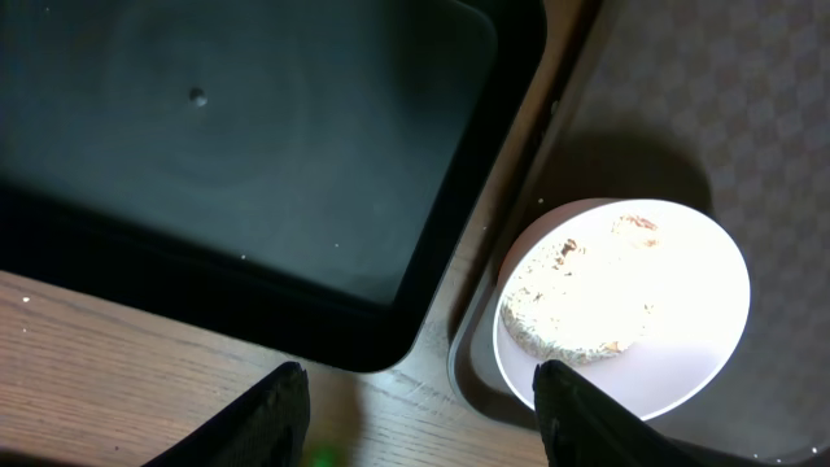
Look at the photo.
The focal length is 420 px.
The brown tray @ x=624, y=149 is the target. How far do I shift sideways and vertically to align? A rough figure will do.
The offset is 0.11 meters to the right and 0.02 meters up.
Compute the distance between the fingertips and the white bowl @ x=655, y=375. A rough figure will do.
0.19 meters.
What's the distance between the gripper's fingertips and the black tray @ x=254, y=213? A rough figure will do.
The gap is 0.16 meters.
